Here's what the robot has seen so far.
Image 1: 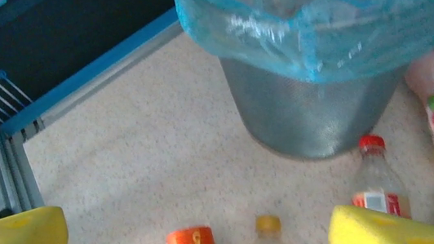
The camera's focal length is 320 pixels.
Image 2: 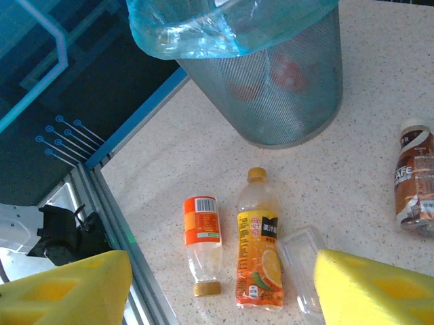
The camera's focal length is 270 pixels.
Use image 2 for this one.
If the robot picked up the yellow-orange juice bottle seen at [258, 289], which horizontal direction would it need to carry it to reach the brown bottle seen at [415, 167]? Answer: Right.
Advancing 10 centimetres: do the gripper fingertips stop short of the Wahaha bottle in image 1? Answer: Yep.
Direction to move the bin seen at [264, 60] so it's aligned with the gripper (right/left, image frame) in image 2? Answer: Left.
